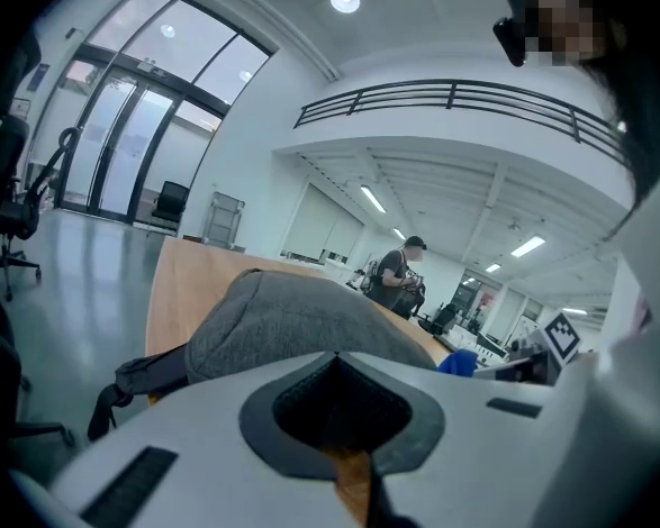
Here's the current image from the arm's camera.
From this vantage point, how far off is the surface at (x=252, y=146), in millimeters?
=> Depth: 2944 millimeters.
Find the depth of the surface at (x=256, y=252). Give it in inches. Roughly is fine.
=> About 152 inches from the camera.
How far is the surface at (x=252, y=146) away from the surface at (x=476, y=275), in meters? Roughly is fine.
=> roughly 7.33 meters
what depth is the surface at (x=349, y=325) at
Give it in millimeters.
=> 186 millimeters.
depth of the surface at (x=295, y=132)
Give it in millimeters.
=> Depth: 2947 millimeters.
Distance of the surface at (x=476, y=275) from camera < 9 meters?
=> yep
